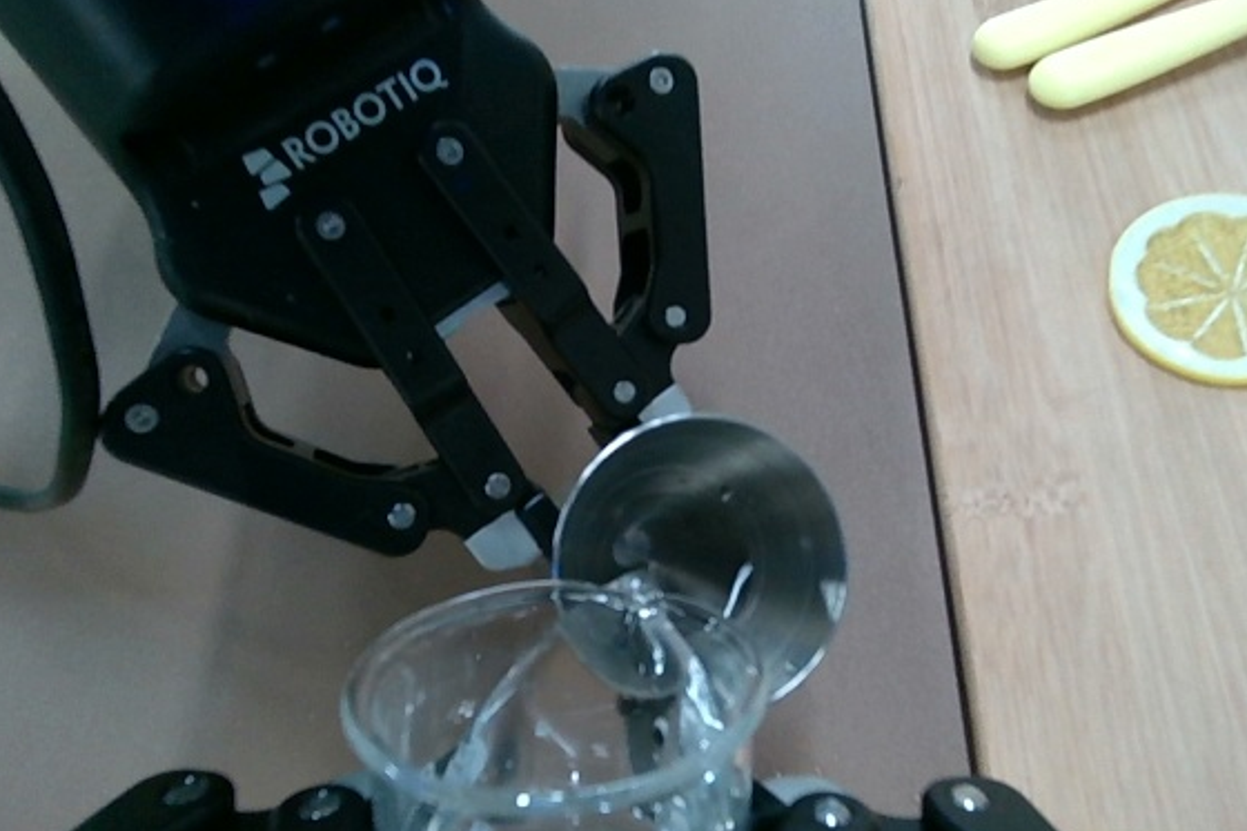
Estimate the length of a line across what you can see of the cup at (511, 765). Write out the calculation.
True size ≈ 5.0 cm
Edges: (366, 765), (749, 765)
Apparent size = 749 - 366 = 383 px
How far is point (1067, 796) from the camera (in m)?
0.194
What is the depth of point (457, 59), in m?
0.153
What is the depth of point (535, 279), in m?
0.160
